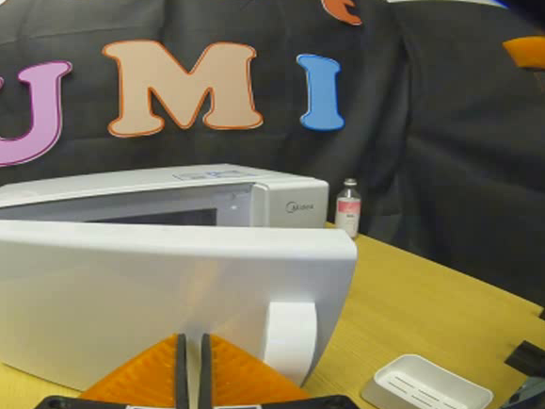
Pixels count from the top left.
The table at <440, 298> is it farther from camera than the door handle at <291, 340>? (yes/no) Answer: yes
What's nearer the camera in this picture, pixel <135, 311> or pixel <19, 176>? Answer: pixel <135, 311>
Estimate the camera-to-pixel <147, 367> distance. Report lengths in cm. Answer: approx. 9.7 cm
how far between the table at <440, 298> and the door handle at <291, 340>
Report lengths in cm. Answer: approx. 48.6 cm
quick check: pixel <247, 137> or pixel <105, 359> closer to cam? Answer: pixel <105, 359>
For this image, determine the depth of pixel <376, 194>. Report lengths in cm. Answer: approx. 94.5 cm
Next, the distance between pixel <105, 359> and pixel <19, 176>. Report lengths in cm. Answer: approx. 56.1 cm
